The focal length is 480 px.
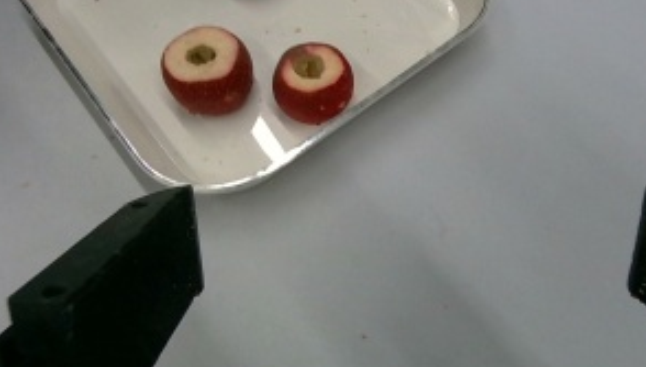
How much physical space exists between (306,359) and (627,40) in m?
0.18

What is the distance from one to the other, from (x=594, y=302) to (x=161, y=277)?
135mm

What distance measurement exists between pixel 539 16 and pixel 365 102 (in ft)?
0.33

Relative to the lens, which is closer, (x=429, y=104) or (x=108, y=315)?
(x=108, y=315)

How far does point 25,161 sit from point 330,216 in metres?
0.11

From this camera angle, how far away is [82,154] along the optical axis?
18.0 centimetres

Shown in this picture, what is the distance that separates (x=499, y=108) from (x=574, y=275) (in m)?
0.07

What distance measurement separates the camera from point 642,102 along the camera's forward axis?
7.03 inches

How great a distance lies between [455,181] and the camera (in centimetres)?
16.8

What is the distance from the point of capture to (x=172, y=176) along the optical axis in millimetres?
162

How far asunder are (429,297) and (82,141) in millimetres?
135

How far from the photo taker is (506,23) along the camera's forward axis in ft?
0.65

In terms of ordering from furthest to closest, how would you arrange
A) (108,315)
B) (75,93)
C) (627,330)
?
(75,93) → (627,330) → (108,315)

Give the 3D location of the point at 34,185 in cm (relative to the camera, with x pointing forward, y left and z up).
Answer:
(17.6, 9.9, -0.1)

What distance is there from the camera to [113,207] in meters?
0.17

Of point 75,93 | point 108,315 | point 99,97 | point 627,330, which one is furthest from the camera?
point 75,93

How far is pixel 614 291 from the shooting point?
0.15 meters

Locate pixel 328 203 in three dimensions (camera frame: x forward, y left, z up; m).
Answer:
(0.167, -0.002, -0.007)

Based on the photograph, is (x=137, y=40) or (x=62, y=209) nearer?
(x=62, y=209)

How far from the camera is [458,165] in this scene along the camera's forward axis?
171 mm

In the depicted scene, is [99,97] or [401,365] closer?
[401,365]

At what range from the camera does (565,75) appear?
18.5 centimetres

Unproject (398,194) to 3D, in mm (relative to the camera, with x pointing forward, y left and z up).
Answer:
(167, -27, -4)
